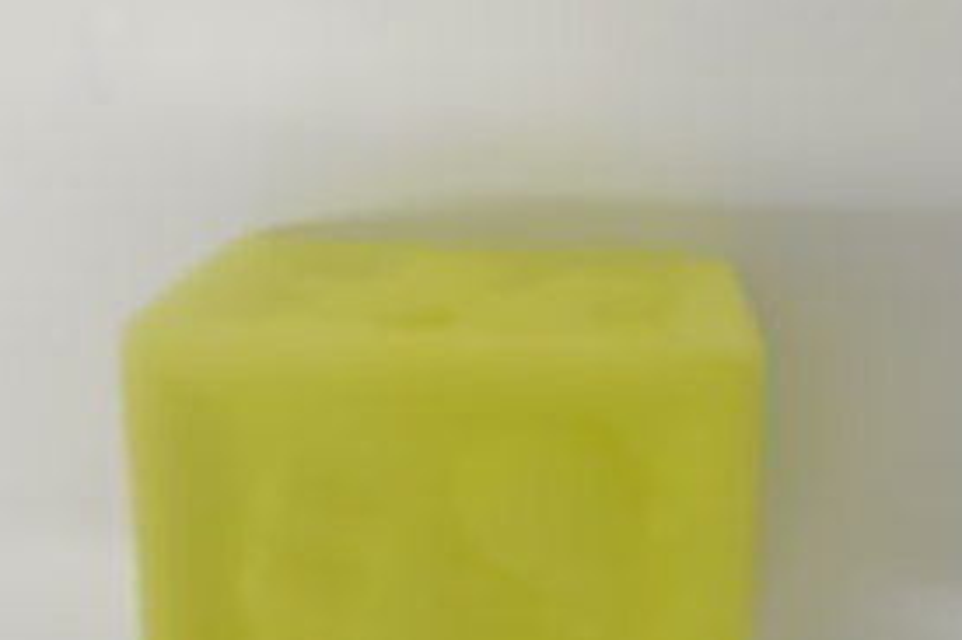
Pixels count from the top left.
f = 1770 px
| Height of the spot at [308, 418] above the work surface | 5 centimetres. |
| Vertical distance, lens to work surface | 19 centimetres. |
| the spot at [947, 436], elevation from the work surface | 0 centimetres. |
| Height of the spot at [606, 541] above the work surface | 5 centimetres. |
